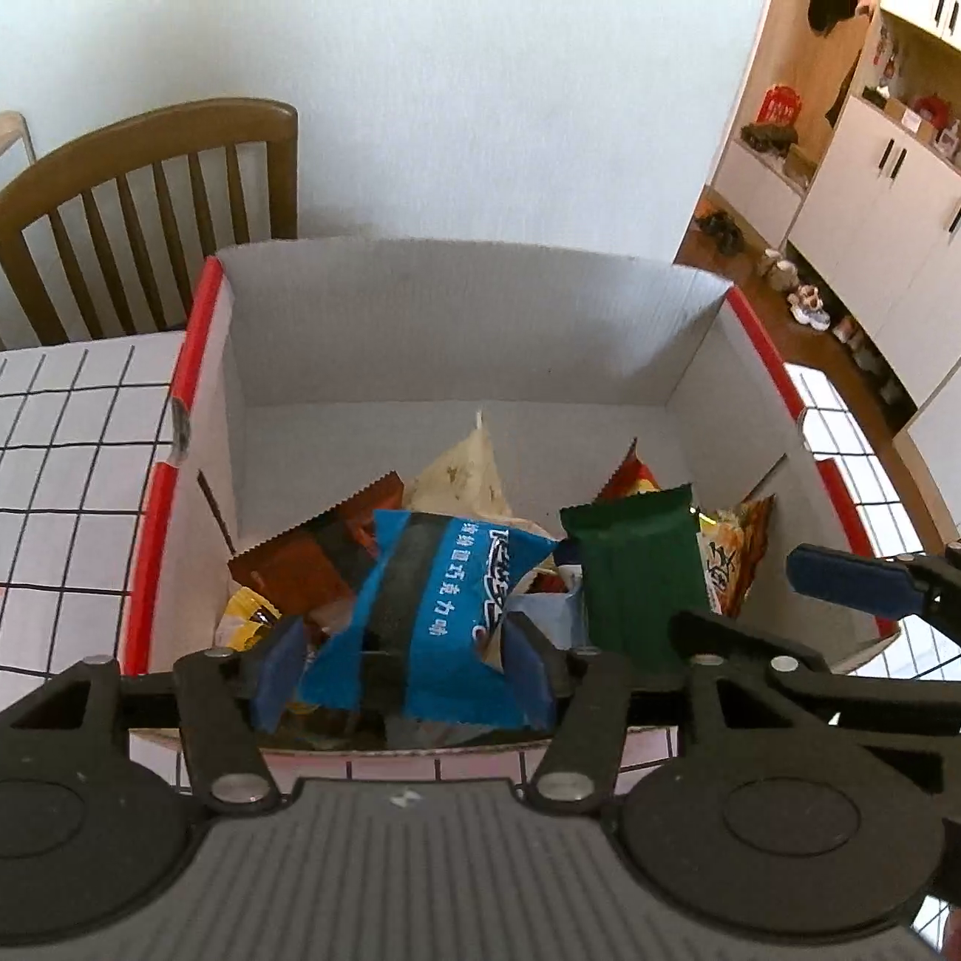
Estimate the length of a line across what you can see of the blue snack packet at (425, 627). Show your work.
True size ~ 6.6 cm
Edges: (410, 716), (444, 516)
Size in pixels = sqrt((444 - 410)**2 + (716 - 516)**2) = 203 px
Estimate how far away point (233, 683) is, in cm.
9.2
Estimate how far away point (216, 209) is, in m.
0.738
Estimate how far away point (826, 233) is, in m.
1.575
